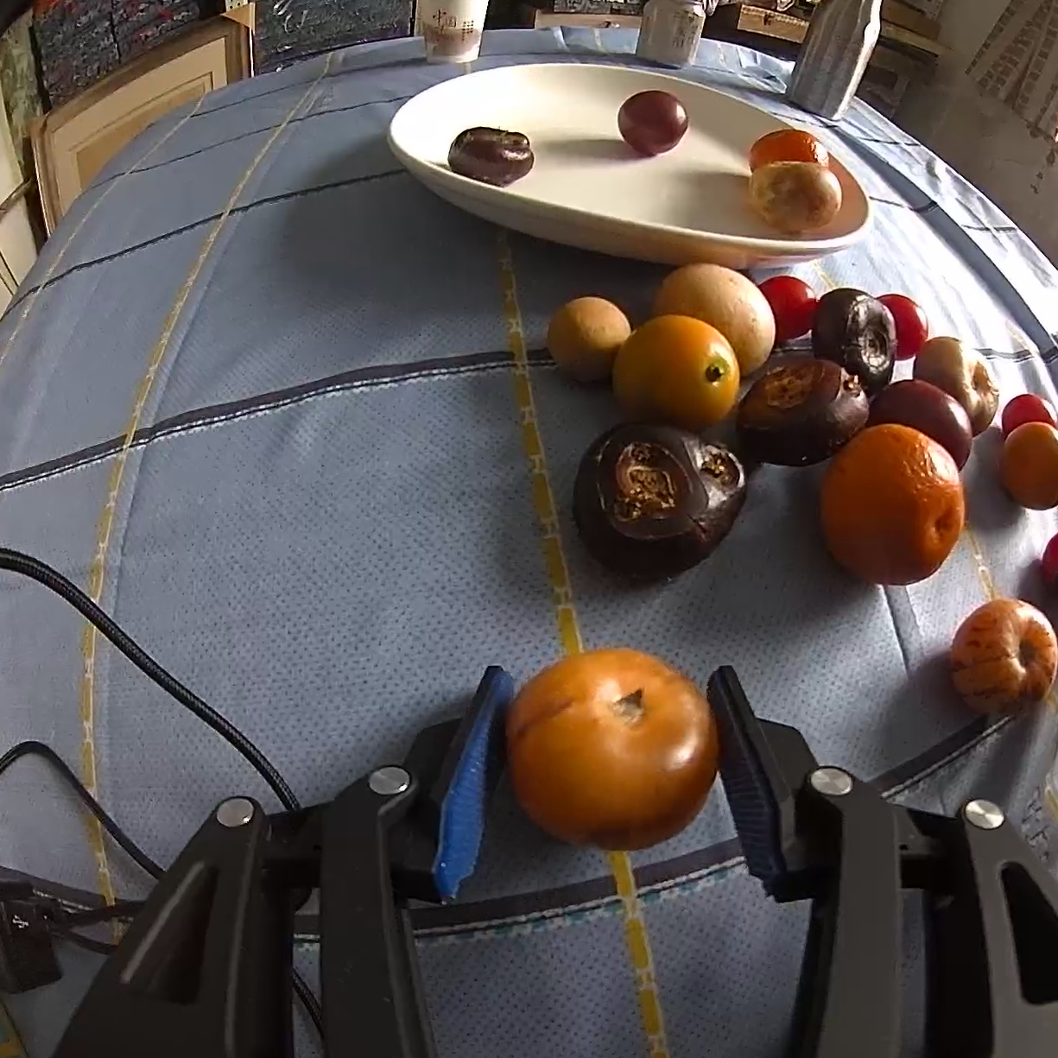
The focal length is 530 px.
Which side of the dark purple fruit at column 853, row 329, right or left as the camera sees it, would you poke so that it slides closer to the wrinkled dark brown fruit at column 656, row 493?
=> right
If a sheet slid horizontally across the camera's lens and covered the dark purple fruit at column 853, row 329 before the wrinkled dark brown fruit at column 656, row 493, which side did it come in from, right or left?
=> right
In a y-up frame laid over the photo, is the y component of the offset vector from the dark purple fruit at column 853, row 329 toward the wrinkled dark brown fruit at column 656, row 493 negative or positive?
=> negative
